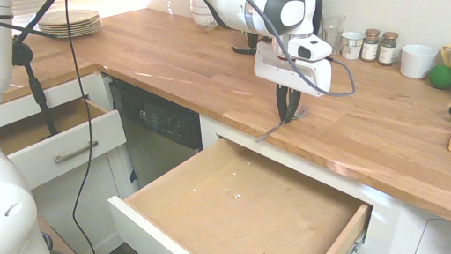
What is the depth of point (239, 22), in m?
0.663
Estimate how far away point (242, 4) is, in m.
0.636
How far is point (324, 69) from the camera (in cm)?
70.6
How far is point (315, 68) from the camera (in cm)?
70.1
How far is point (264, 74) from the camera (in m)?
0.822
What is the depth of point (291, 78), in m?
0.766
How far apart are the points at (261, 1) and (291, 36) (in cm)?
12.1
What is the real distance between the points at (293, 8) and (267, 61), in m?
0.189
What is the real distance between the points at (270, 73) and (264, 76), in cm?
2.3
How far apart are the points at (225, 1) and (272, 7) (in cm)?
10.7
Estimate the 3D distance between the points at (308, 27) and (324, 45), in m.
0.049
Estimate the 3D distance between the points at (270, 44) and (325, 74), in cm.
16.0
